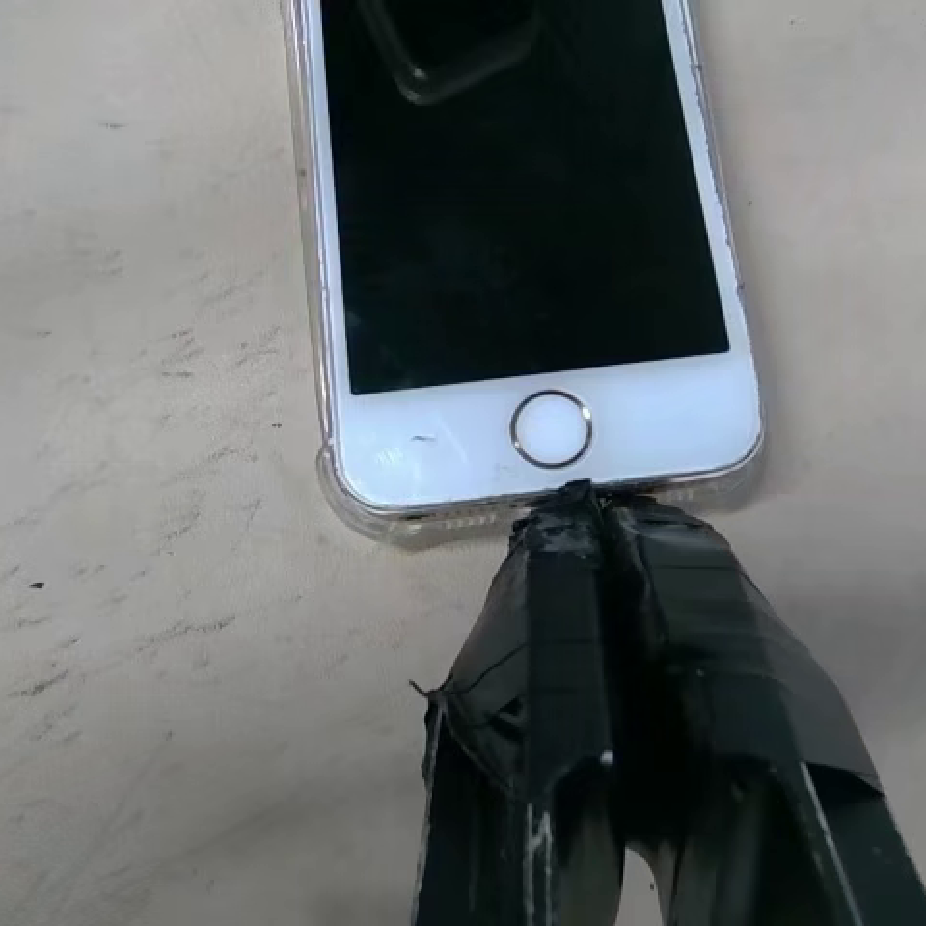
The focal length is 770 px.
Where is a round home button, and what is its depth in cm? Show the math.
Pixel: (554, 427)
Edge pixels: (510, 430), (591, 430)
Apparent size = 591 − 510 = 81 px
Actual size ≈ 1.1 cm
Distance from the camera = focal length × actual size / apparent size = 770 × 1.1 / 81 = 10.5 cm
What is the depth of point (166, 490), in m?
0.109
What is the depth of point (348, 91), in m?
0.115
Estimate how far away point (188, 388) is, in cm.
11.2
